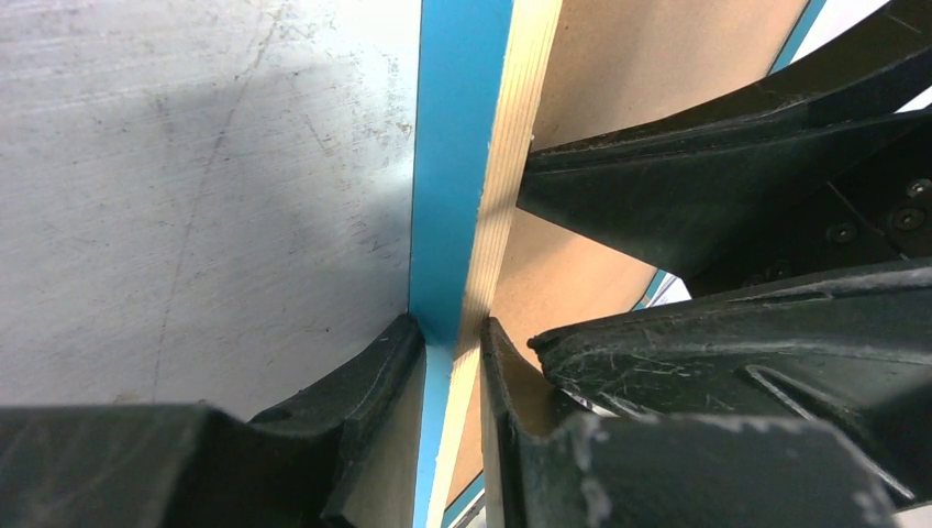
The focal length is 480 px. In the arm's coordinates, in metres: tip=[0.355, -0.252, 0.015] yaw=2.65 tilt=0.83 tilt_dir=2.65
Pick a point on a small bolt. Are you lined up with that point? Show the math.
Small bolt: pixel (907, 220)
Where the gripper would land if it went straight down: (447, 324)
Gap right in the picture ≈ 0.081 m
Gap up in the picture ≈ 0.043 m
Picture right, in the arm's axes = (cos(yaw), sin(yaw)) = (cos(2.65), sin(2.65)) = (-0.882, 0.472)
Picture up, in the arm's axes = (-sin(yaw), cos(yaw)) = (-0.472, -0.882)
Move = gap right × picture right + gap up × picture up = 0.081 × (-0.882, 0.472) + 0.043 × (-0.472, -0.882) = (-0.092, 0.000) m
Target = tip + move = (0.355, -0.252) + (-0.092, 0.000) = (0.263, -0.252) m
Length of the move = √((-0.092)² + 0.000²) = 0.092 m
Lined up (within 0.02 m)? 0.092 ≥ 0.02, so no
